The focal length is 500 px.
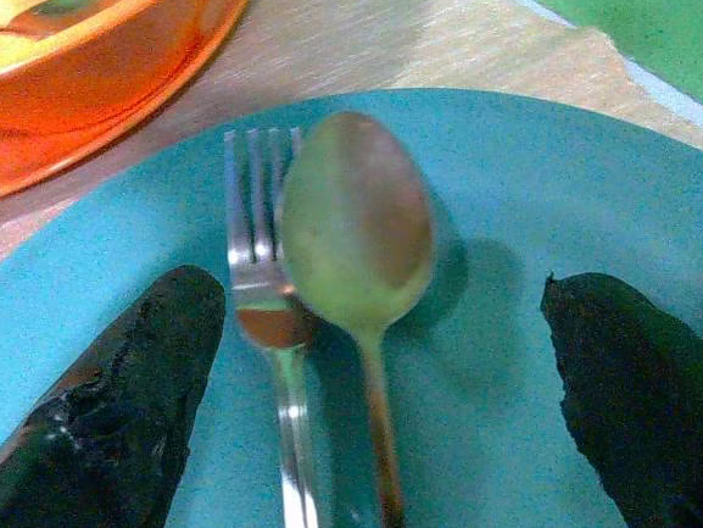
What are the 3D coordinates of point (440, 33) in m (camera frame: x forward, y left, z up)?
(0.175, -0.032, 0.083)

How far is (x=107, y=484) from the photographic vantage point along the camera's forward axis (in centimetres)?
6.2

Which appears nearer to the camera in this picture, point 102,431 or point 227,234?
point 102,431

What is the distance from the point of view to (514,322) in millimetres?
111

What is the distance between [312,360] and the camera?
0.368 feet

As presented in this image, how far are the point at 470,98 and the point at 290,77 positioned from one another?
0.073 m

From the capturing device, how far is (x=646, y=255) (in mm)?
108

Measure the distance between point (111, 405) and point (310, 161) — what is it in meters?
0.069

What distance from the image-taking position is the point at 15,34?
0.571 feet

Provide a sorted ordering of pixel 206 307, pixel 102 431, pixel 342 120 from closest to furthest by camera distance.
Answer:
pixel 102 431
pixel 206 307
pixel 342 120

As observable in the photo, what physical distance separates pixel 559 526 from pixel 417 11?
17.0cm

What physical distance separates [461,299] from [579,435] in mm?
39

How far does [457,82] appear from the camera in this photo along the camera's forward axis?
0.532 ft

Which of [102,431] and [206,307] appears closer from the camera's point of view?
[102,431]

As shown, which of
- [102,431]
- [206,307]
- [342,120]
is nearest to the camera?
[102,431]

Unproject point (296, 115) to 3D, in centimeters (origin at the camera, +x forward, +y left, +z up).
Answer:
(13.3, 1.5, 4.0)

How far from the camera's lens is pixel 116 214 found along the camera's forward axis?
120 millimetres

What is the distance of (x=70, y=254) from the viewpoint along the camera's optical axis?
11.6 centimetres

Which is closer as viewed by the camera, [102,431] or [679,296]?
[102,431]

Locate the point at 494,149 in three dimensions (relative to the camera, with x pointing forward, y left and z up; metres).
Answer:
(0.121, -0.035, 0.028)

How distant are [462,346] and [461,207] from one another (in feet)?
0.111

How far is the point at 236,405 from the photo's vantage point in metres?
0.109

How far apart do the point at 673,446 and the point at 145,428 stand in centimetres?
7.1
